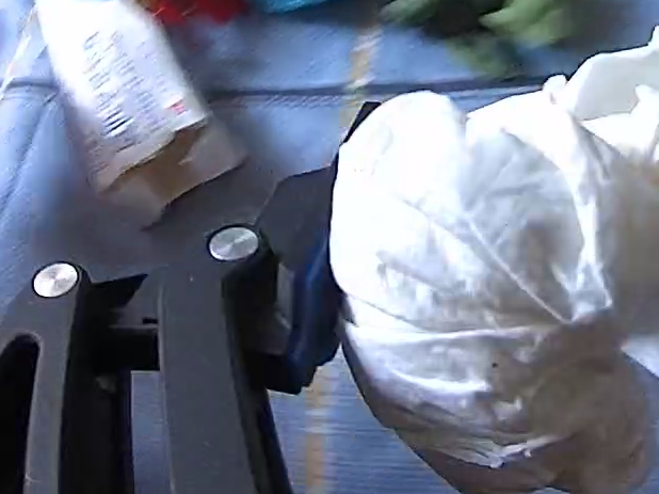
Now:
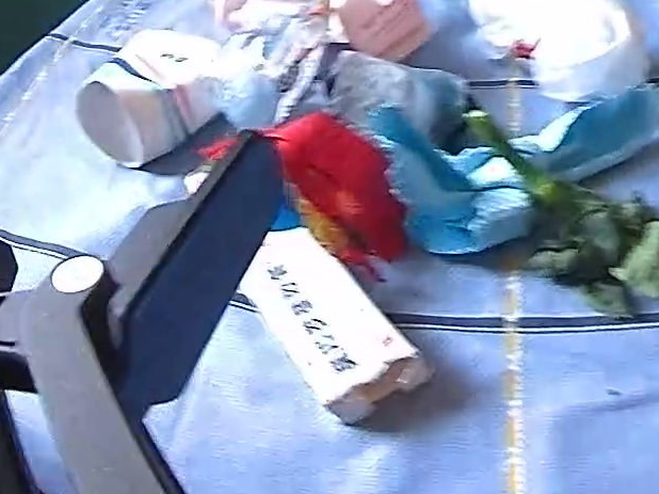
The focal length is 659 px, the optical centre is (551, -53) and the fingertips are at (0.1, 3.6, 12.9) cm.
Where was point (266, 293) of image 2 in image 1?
[71, 70]
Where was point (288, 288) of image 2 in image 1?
[94, 59]
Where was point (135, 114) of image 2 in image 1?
out of view
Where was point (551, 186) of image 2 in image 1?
out of view
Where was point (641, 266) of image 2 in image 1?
[527, 6]
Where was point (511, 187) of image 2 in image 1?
out of view
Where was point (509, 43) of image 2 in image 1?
out of view
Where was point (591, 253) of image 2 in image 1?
out of view
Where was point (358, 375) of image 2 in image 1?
[138, 153]
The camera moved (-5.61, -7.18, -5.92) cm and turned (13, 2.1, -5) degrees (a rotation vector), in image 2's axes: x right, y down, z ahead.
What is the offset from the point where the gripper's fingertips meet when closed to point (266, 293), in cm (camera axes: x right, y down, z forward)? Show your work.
Match in image 1: (71, 70)
Lens distortion: too large to triangulate
Estimated depth ≈ 21.2 cm
Right of the camera ≈ -11.1 cm
Down from the camera ≈ 13.4 cm
From the fingertips = (right, down, depth) - fingertips = (-11.1, 13.4, 21.2) - (0.1, 3.6, 12.9) = (-11.2, 9.8, 8.3) cm
Between the fingers? no
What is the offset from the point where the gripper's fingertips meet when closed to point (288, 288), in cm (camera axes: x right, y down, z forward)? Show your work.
Match in image 1: (94, 59)
Lens distortion: too large to triangulate
Estimated depth ≈ 21.6 cm
Right of the camera ≈ -10.2 cm
Down from the camera ≈ 13.2 cm
From the fingertips = (right, down, depth) - fingertips = (-10.2, 13.2, 21.6) - (0.1, 3.6, 12.9) = (-10.3, 9.6, 8.7) cm
Between the fingers? no
